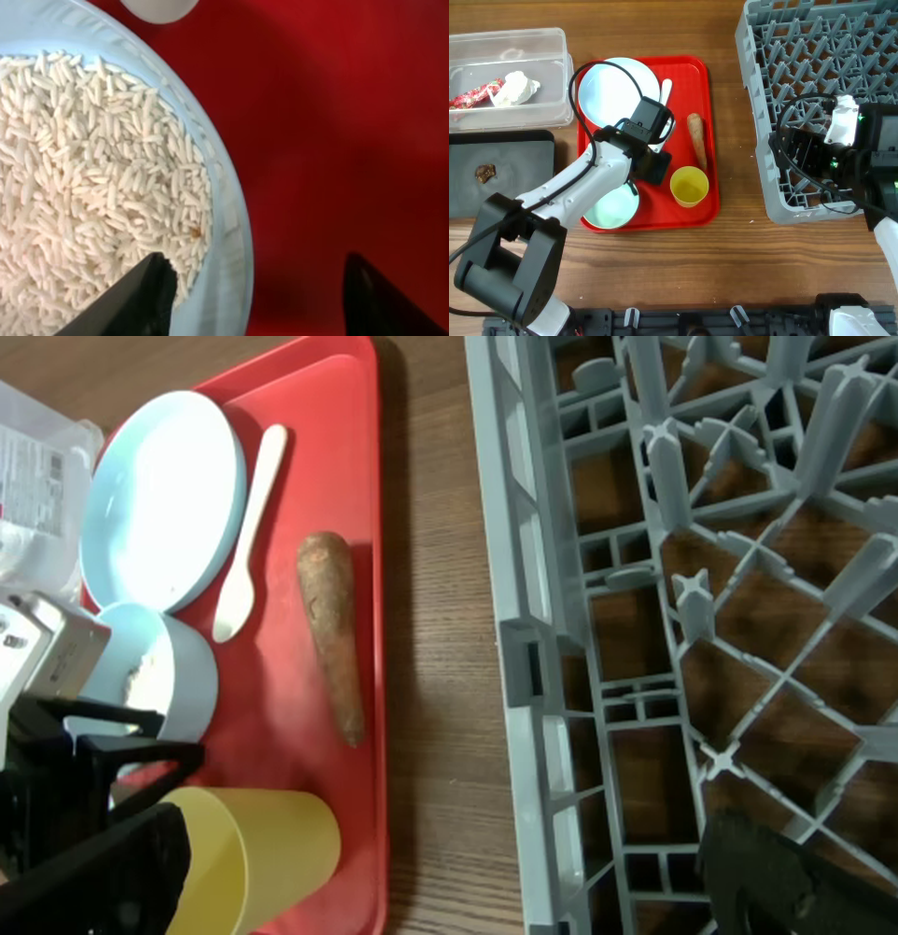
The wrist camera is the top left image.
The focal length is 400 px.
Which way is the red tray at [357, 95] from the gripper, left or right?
right
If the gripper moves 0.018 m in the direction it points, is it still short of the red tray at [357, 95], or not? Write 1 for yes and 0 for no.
1
